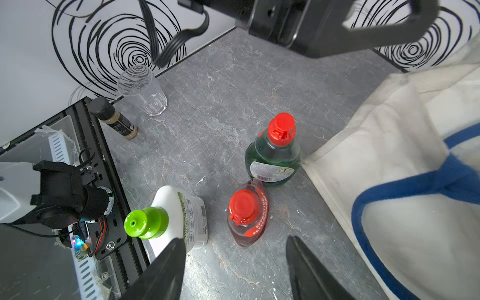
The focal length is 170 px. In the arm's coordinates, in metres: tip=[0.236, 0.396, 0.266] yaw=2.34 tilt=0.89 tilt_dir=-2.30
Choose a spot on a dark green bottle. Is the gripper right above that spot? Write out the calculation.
Dark green bottle: pixel (273, 156)
Going straight down, the gripper lands at: (244, 237)
Offset right in the picture: about 0.038 m
Offset up in the picture: about 0.085 m
Picture right, in the arm's axes = (cos(yaw), sin(yaw)) = (cos(2.34), sin(2.34)) = (-0.696, 0.718)
Picture up, in the arm's axes = (-sin(yaw), cos(yaw)) = (-0.718, -0.696)
Move = offset right * picture right + offset up * picture up = 0.038 * (-0.696, 0.718) + 0.085 * (-0.718, -0.696) = (-0.087, -0.032) m
Goal = tip + move = (0.236, 0.396) + (-0.087, -0.032) = (0.149, 0.364) m
Distance to move = sqrt((-0.087)^2 + (-0.032)^2) = 0.093 m
Lined up (within 0.02 m)? 0.093 >= 0.02, so no
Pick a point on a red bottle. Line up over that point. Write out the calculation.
Red bottle: pixel (246, 218)
Going straight down, the gripper lands at: (244, 237)
Offset right in the picture: about 0.005 m
Offset up in the picture: about 0.015 m
Picture right, in the arm's axes = (cos(yaw), sin(yaw)) = (cos(2.34), sin(2.34)) = (-0.696, 0.718)
Picture up, in the arm's axes = (-sin(yaw), cos(yaw)) = (-0.718, -0.696)
Move = offset right * picture right + offset up * picture up = 0.005 * (-0.696, 0.718) + 0.015 * (-0.718, -0.696) = (-0.014, -0.007) m
Goal = tip + move = (0.236, 0.396) + (-0.014, -0.007) = (0.222, 0.389) m
Distance to move = sqrt((-0.014)^2 + (-0.007)^2) = 0.016 m
Lined up to begin with (within 0.02 m)? 0.016 < 0.02, so yes
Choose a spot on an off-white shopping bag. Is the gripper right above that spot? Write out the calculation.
Off-white shopping bag: pixel (389, 156)
Going straight down, the gripper lands at: (244, 237)
Offset right in the picture: about 0.157 m
Offset up in the picture: about 0.075 m
Picture right, in the arm's axes = (cos(yaw), sin(yaw)) = (cos(2.34), sin(2.34)) = (-0.696, 0.718)
Picture up, in the arm's axes = (-sin(yaw), cos(yaw)) = (-0.718, -0.696)
Move = offset right * picture right + offset up * picture up = 0.157 * (-0.696, 0.718) + 0.075 * (-0.718, -0.696) = (-0.163, 0.061) m
Goal = tip + move = (0.236, 0.396) + (-0.163, 0.061) = (0.073, 0.457) m
Distance to move = sqrt((-0.163)^2 + 0.061^2) = 0.174 m
Lined up (within 0.02 m)? 0.174 >= 0.02, so no
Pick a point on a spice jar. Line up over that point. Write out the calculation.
Spice jar: pixel (114, 118)
Going straight down, the gripper lands at: (244, 237)
Offset right in the picture: about -0.283 m
Offset up in the picture: about 0.211 m
Picture right, in the arm's axes = (cos(yaw), sin(yaw)) = (cos(2.34), sin(2.34)) = (-0.696, 0.718)
Picture up, in the arm's axes = (-sin(yaw), cos(yaw)) = (-0.718, -0.696)
Move = offset right * picture right + offset up * picture up = -0.283 * (-0.696, 0.718) + 0.211 * (-0.718, -0.696) = (0.045, -0.350) m
Goal = tip + move = (0.236, 0.396) + (0.045, -0.350) = (0.281, 0.046) m
Distance to move = sqrt(0.045^2 + (-0.350)^2) = 0.353 m
Lined up to begin with (within 0.02 m)? 0.353 >= 0.02, so no
